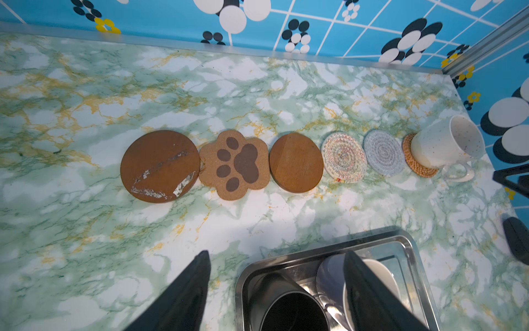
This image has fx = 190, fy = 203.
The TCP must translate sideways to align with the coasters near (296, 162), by 1.8 inches to the right.
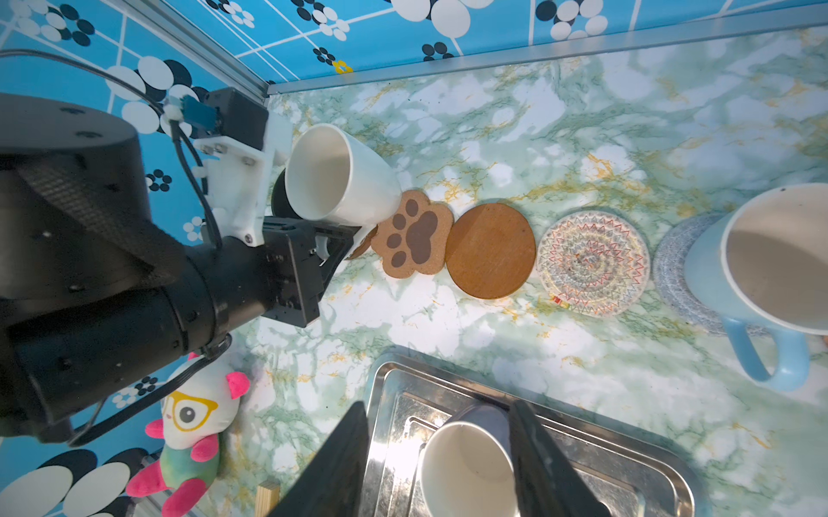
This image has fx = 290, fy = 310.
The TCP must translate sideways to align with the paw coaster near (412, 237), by 1.0 inches to the left.
